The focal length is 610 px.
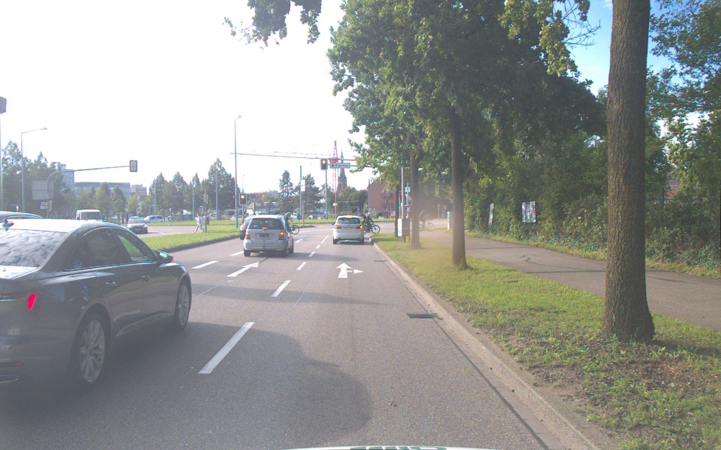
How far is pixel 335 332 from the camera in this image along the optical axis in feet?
27.7

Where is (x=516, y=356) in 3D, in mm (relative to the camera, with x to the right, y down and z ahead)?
(1555, 1334, 6294)

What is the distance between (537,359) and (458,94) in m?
11.4

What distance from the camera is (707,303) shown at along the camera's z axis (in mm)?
9610

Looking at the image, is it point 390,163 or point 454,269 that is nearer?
point 454,269

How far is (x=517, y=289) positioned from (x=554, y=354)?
6335 mm

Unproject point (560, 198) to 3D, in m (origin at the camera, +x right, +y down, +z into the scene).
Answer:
(7.48, -0.85, 23.39)

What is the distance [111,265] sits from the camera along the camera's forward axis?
6.18m

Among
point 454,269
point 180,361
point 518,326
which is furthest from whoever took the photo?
point 454,269

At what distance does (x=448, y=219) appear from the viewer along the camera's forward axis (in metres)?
48.7

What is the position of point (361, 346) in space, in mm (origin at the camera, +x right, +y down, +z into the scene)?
(-63, 1451, 7386)

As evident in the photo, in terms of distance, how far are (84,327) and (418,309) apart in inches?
252

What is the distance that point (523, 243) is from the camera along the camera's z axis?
26270mm

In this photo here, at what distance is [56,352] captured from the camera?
457cm

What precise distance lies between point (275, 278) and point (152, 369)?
9.33 metres

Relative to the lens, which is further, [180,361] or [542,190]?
[542,190]

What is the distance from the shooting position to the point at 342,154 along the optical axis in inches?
2033

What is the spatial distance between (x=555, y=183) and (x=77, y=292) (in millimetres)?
21478

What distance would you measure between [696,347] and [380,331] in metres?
3.89

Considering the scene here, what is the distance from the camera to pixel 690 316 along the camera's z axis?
8642 mm

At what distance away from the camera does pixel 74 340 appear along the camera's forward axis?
16.3 ft

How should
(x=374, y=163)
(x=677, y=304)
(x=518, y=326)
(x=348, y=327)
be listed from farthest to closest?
(x=374, y=163) > (x=677, y=304) > (x=348, y=327) > (x=518, y=326)

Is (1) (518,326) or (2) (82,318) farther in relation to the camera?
(1) (518,326)
